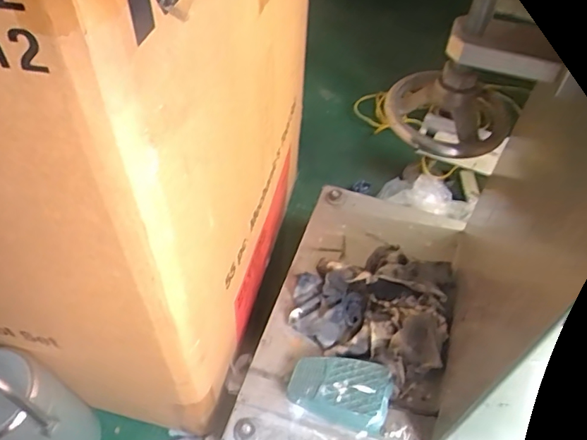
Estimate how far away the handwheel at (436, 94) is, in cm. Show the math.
Edge pixels: (384, 109), (513, 109)
Physical size ≈ 9.4 cm
Apparent size = 513 − 384 = 129 px
Focal length ≈ 510 px
Distance from the camera = focal length × physical size / apparent size = 510 × 9.4 / 129 = 37.2 cm
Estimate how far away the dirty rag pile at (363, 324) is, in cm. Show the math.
Edge pixels: (287, 323), (450, 323)
Physical size ≈ 20.2 cm
Apparent size = 450 − 287 = 163 px
Distance from the camera = focal length × physical size / apparent size = 510 × 20.2 / 163 = 63.2 cm
